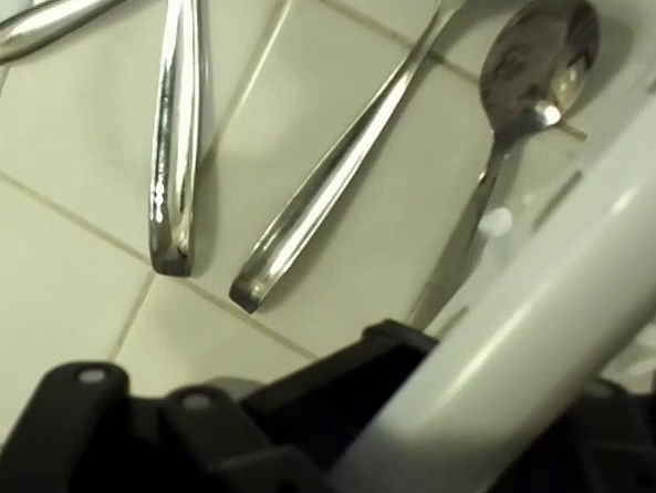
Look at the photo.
**Question:** How far away does the surface at x=45, y=60 sit from the point where this was shot, in cm? No need to be exact. Just the number.
**Answer:** 29

**Question:** Can you measure the surface at x=37, y=486 to the surface at x=85, y=0, in cm? No need to be exact. Just the number.
**Answer:** 21

**Question:** Give me the depth of the surface at x=574, y=29. In cm, please. No need to be exact. Just the number.
**Answer:** 23

**Question:** Tell me the distance between the camera and the surface at x=200, y=28. In cm, please. No need to be exact. Just the number.
**Answer:** 27

**Question:** Tell me which of the surface at x=85, y=0 and the surface at x=363, y=490 sits nearer to the lens.
**Answer:** surface at x=363, y=490

**Question:** The surface at x=648, y=19 — depth, in cm? No need to be exact. Just the number.
**Answer:** 25

**Question:** Along the viewing direction, how far away is the surface at x=37, y=486, in cm? No need to be exact. Just the number.
**Answer:** 10

